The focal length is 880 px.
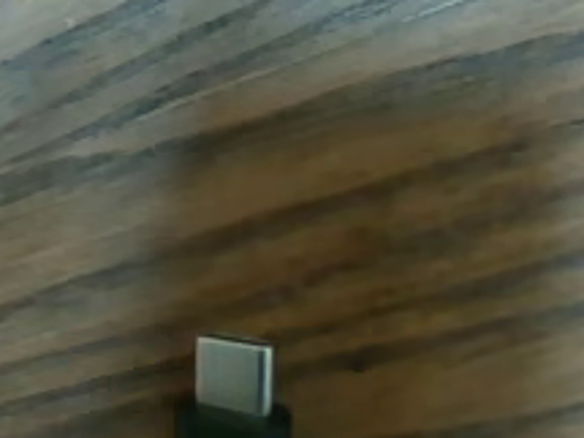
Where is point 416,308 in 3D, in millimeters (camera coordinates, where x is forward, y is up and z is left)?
(91, -9, -13)

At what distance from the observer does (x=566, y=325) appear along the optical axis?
91mm

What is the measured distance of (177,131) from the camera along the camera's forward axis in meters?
0.088

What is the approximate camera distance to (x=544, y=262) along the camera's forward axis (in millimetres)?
90

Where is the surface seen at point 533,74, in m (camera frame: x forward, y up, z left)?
(0.087, 0.014, -0.023)

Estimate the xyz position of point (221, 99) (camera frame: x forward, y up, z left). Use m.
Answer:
(0.088, 0.012, 0.007)

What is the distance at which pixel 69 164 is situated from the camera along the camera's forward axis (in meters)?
0.089

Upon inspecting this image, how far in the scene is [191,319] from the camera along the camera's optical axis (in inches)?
3.59

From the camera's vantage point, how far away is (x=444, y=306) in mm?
91

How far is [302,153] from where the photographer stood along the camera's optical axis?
0.290ft

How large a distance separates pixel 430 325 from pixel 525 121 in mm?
22

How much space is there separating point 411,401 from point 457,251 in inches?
0.65

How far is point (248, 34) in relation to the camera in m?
0.087

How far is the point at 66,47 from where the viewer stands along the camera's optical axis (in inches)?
3.44

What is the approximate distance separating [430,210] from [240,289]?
21 mm

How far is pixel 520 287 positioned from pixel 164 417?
0.039 m

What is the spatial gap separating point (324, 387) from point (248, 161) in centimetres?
2.5
